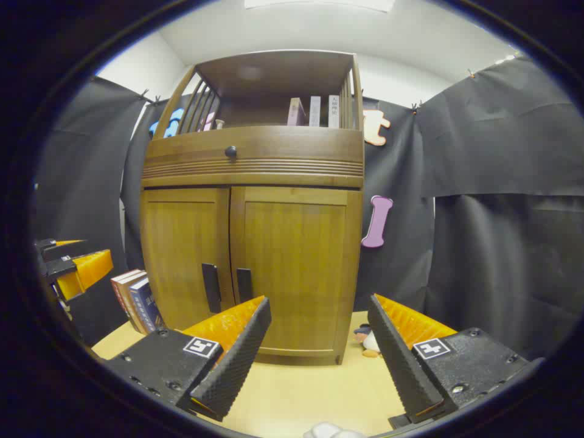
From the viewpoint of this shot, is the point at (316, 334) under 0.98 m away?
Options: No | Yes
Yes
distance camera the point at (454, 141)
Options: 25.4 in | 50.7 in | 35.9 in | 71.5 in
25.4 in
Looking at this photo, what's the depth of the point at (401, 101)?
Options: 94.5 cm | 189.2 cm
94.5 cm
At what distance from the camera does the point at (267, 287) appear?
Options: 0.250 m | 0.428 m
0.428 m
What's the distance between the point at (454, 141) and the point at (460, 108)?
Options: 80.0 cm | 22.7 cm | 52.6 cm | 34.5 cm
22.7 cm
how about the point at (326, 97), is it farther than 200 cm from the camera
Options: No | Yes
No
